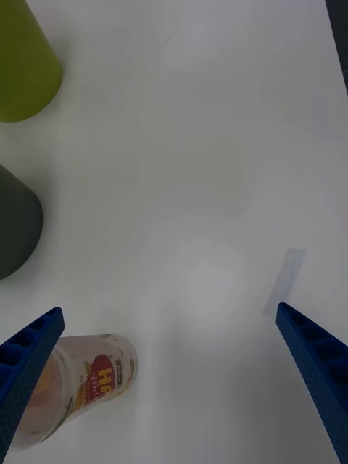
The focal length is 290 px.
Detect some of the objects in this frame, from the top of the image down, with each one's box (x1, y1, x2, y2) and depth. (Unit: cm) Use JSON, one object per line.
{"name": "olive green cup", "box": [0, 0, 63, 122], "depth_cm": 42.6}
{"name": "olive green cup", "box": [0, 165, 43, 279], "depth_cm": 36.2}
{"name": "clear tape strip", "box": [263, 249, 307, 319], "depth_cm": 32.4}
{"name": "clear plastic cup", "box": [10, 334, 138, 451], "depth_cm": 21.4}

